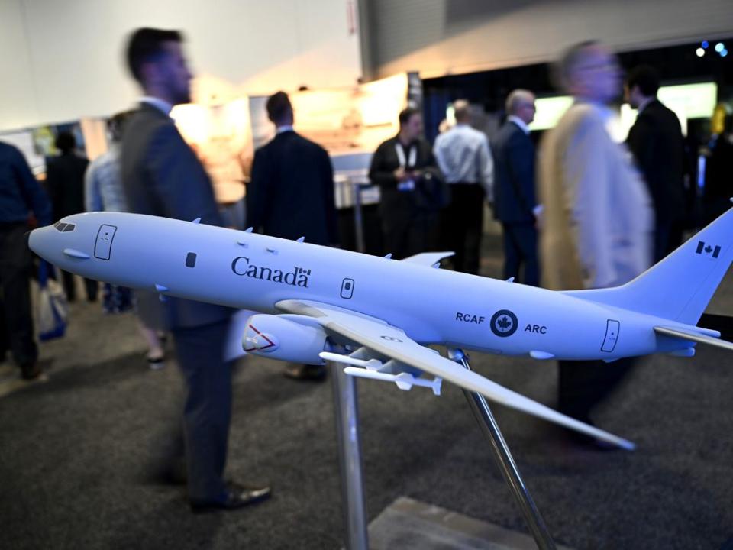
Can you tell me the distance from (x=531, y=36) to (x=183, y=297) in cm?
625

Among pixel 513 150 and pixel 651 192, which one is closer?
pixel 651 192

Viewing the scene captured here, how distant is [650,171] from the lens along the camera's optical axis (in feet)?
9.73

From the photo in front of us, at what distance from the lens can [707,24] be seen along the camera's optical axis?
5.34m

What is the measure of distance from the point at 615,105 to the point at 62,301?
4866mm

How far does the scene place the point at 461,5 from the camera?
6.85 m

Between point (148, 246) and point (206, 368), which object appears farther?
point (206, 368)

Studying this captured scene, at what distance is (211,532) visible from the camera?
241 centimetres

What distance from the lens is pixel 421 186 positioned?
4379mm

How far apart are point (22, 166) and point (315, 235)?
168 centimetres

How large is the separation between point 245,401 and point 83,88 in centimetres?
767

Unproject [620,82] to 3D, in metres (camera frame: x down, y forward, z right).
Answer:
(-1.49, 4.40, 1.96)

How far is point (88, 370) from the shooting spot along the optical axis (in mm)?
4340

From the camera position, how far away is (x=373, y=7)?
7.46 metres

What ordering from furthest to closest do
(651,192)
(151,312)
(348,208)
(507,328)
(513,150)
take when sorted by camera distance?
(348,208), (513,150), (651,192), (151,312), (507,328)

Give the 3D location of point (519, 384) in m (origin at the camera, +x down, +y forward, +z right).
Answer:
(0.70, 3.62, 0.97)

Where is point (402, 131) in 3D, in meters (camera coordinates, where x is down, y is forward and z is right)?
(-1.12, 4.48, 0.28)

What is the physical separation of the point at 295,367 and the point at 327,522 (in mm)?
1620

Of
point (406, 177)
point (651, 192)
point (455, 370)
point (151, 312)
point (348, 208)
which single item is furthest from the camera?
point (348, 208)

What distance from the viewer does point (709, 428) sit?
2949 mm

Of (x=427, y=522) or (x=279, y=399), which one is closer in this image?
(x=427, y=522)

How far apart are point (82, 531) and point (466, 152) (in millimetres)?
4049

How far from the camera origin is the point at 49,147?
28.2ft
